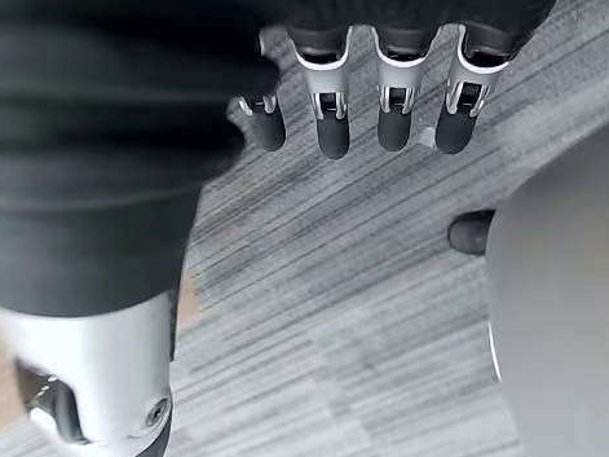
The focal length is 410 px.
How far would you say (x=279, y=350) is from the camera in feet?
2.242

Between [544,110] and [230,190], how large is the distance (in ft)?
1.464

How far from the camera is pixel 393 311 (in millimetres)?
606

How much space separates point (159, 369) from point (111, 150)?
0.071m

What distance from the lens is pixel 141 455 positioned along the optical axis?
0.423 ft

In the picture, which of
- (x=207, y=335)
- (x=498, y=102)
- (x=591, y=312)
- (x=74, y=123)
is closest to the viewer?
(x=74, y=123)

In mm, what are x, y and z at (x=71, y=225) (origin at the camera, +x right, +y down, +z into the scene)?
(-43, 0, 76)

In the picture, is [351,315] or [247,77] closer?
[247,77]

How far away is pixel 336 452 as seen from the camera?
69.5 centimetres

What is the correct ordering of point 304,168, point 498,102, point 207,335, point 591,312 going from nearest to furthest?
point 591,312
point 498,102
point 304,168
point 207,335

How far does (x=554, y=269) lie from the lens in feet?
0.373

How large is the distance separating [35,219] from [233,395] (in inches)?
28.88

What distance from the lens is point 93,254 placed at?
0.081 m

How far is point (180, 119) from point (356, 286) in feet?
1.847

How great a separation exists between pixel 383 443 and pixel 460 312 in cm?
26.9

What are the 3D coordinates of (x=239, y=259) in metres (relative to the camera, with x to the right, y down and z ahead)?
(-0.105, 0.052, 0.667)

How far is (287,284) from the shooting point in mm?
650

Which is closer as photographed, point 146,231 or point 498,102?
point 146,231

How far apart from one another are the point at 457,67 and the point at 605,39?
459mm

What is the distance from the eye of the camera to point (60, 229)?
0.249 ft

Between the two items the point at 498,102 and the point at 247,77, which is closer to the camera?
the point at 247,77

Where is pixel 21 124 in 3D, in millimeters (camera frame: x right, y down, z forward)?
(-44, -16, 65)

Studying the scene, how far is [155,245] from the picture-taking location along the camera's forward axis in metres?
0.088
